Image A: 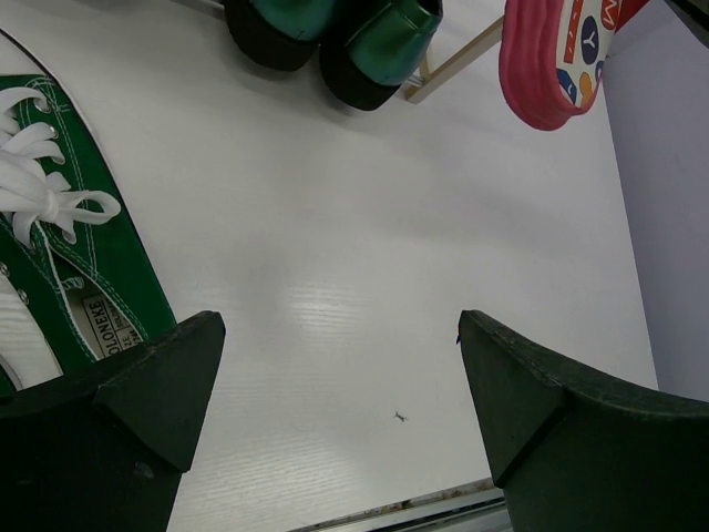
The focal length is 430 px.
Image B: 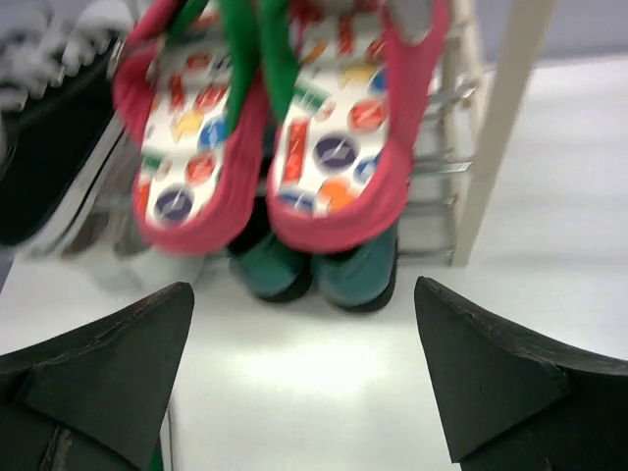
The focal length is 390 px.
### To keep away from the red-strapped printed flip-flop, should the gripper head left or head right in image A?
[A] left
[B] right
[A] left

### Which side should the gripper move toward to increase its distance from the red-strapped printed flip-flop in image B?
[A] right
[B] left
[A] right

